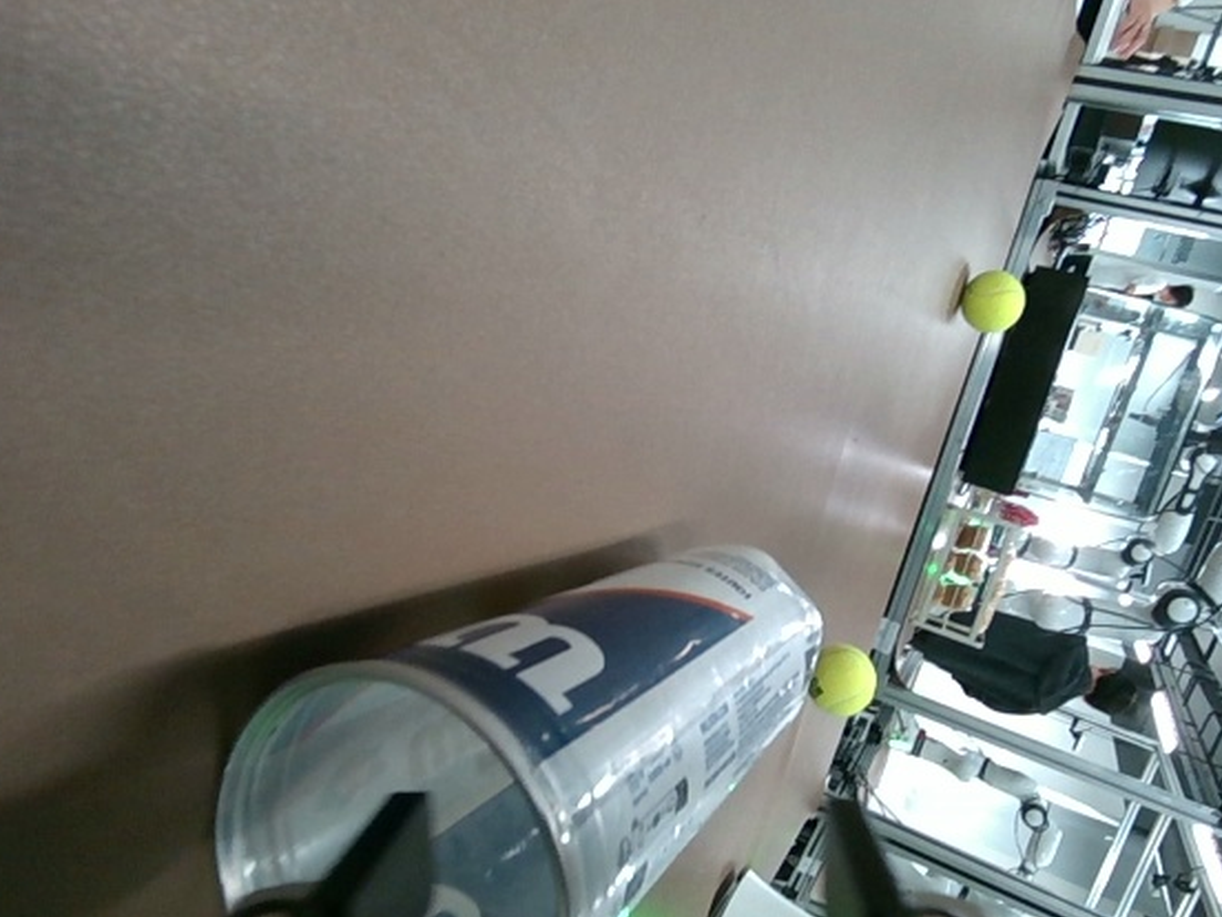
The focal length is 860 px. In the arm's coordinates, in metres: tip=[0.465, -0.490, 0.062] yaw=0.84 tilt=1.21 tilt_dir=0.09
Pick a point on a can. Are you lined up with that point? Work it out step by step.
Can: at (609, 705)
Where the gripper would land if it went straight down: (511, 802)
Offset right in the image ≈ 0.023 m
Offset up in the image ≈ 0.010 m
Image right, in the arm's axes = (cos(yaw), sin(yaw)) = (cos(0.84), sin(0.84)) = (0.667, 0.745)
Image up, in the arm's axes = (-sin(yaw), cos(yaw)) = (-0.745, 0.667)
Move = offset right * image right + offset up * image up = 0.023 * (0.667, 0.745) + 0.010 * (-0.745, 0.667) = (0.008, 0.024) m
New position = tip + move = (0.465, -0.490) + (0.008, 0.024) = (0.473, -0.466) m
Length of the move = sqrt(0.008^2 + 0.024^2) = 0.025 m
Lined up (within 0.02 m)? 0.025 >= 0.02, so no
